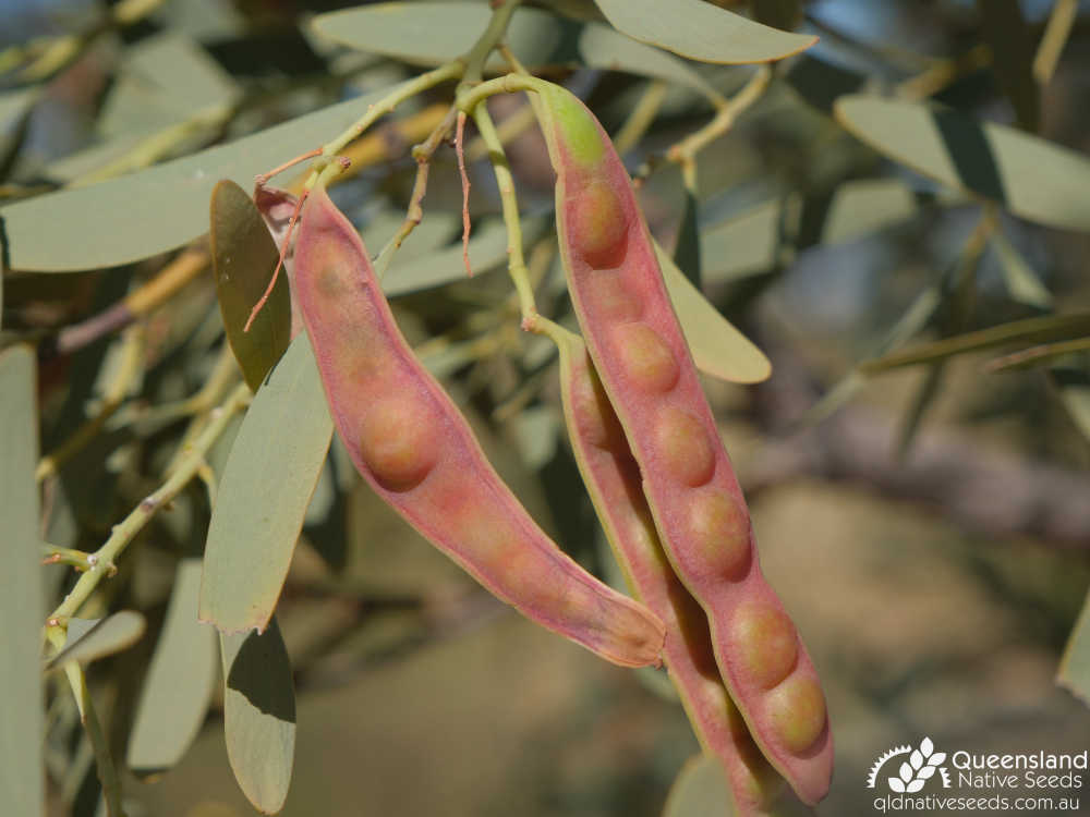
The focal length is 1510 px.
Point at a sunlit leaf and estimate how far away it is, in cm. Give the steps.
Location: (266, 494)
Edge pixels: (227, 631), (305, 334)
Size in pixels = √((305 - 227)² + (631 - 334)²) = 307 px
Real size ≈ 3.4 cm
Distance = focal length · real size / size in pixels = 1510 · 3.4 / 307 = 16.7 cm
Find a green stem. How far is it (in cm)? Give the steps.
Location: (146, 510)
Edge pixels: (46, 634), (249, 388)
Size in pixels = √((249 - 46)² + (634 - 388)²) = 319 px
Real size ≈ 3.8 cm
Distance = focal length · real size / size in pixels = 1510 · 3.8 / 319 = 18.0 cm
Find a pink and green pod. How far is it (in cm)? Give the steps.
Location: (680, 447)
Edge pixels: (539, 82), (811, 801)
Size in pixels = √((811 - 539)² + (801 - 82)²) = 769 px
Real size ≈ 8.4 cm
Distance = focal length · real size / size in pixels = 1510 · 8.4 / 769 = 16.5 cm
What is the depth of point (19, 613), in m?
0.163
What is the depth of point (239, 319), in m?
0.172
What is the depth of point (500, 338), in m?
0.269
